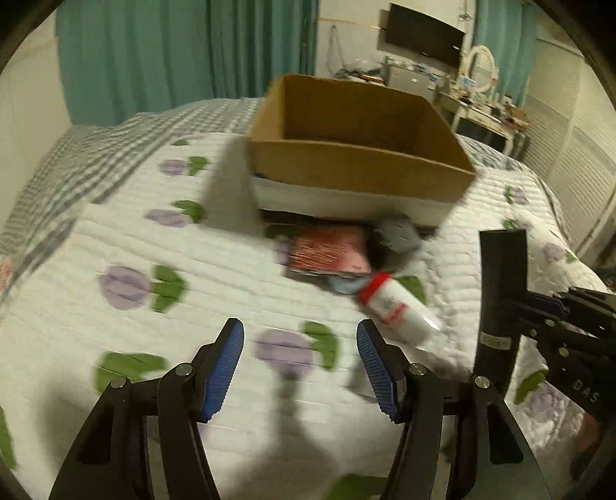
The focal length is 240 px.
- viewer distance to the quilt seen at (115, 239): 15.2 centimeters
- the open cardboard box seen at (357, 169) distance from viewpoint: 18.2 centimeters
- distance from the spot at pixel (252, 101) to the open cardboard box seen at (357, 169): 43.1 centimeters
- camera depth of the red cap seen at (373, 288): 20.8 centimeters
- the red packet seen at (327, 250) camera distance: 22.4 centimeters
- the flat black slab seen at (498, 300) camera depth: 12.0 centimeters
- camera range gap the spot at pixel (252, 101) over the spot at pixel (165, 286): 29.3 centimeters
